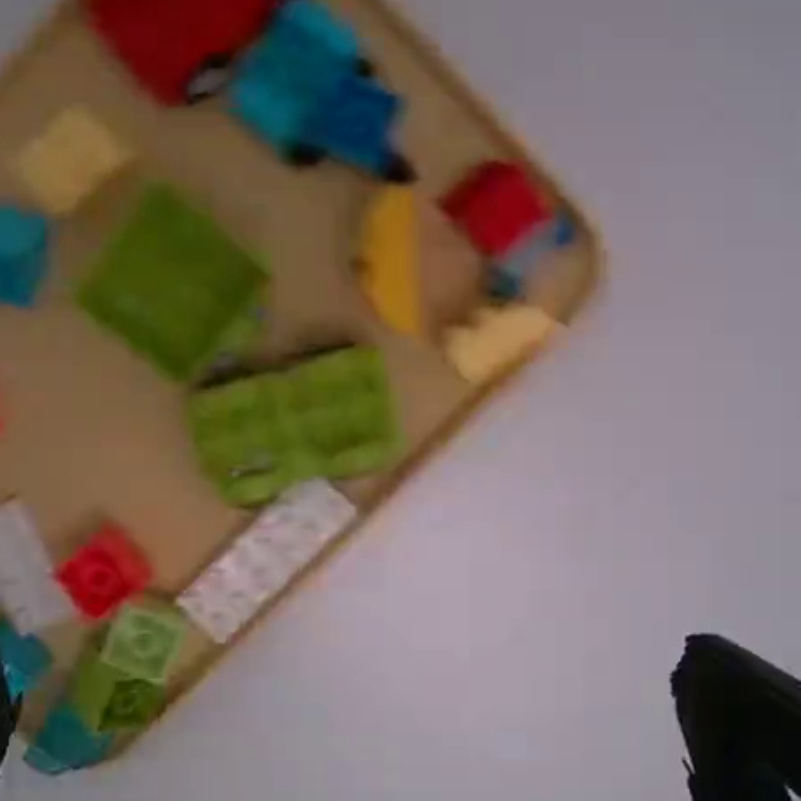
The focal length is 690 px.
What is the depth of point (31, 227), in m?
0.311
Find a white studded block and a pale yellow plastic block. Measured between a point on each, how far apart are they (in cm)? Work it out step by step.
White studded block: pixel (2, 534), depth ~ 33.8 cm
Pale yellow plastic block: pixel (73, 158), depth ~ 30.7 cm
Offset across the image ~ 17.9 cm
Depth offset = 33.8 - 30.7 = 3.1 cm
Total distance = sqrt(offset across the image**2 + depth offset**2) = sqrt(17.9**2 + 3.1**2) = 18.2 cm
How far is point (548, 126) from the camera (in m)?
0.328
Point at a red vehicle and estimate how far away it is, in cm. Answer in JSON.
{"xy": [179, 43], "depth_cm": 29.2}
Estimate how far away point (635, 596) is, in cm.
35.7
